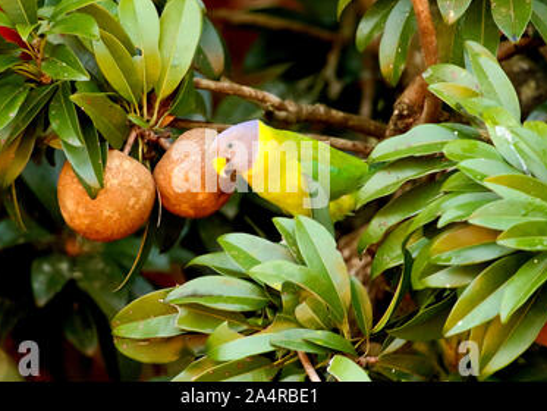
- What's the depth to the spot at pixel (509, 333)?
a) 40.4 cm
b) 72.0 cm
- b
- The tree branch at (295, 107) — depth?
a) 31.8 cm
b) 94.8 cm
c) 54.9 cm
- b
- Report the depth value at the green leaf at (178, 40).
a) 27.5 cm
b) 47.7 cm
c) 15.9 cm
d) 82.8 cm
- d
- What's farther from the viewpoint: the green parakeet or the spot at pixel (5, 272)?
a) the green parakeet
b) the spot at pixel (5, 272)
- b
- Let me know the depth of the brown round fruit at (109, 201).
a) 40.9 cm
b) 79.1 cm
c) 21.1 cm
d) 153.0 cm
- b
- Tell me the distance from the camera to the spot at pixel (531, 272).
a) 34.9 cm
b) 69.4 cm
c) 138.1 cm
- b
